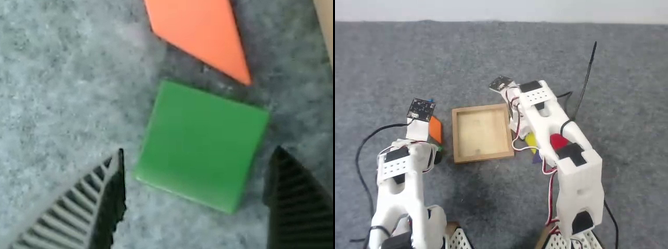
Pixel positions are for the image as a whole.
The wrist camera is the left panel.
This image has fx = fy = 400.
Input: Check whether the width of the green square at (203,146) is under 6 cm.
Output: Yes.
